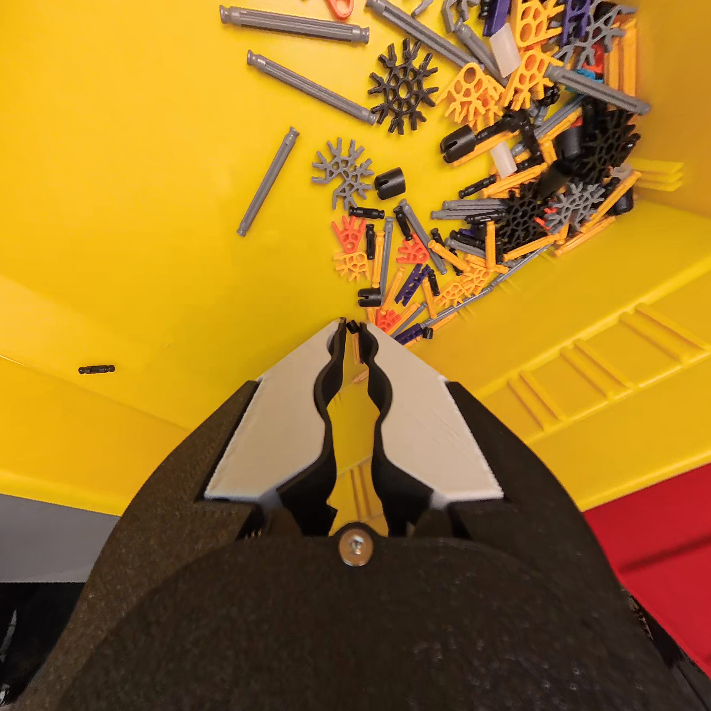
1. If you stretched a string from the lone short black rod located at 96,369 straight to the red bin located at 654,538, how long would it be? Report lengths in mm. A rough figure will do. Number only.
254
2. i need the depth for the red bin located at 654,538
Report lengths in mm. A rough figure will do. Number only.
117
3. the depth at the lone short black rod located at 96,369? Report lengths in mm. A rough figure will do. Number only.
146
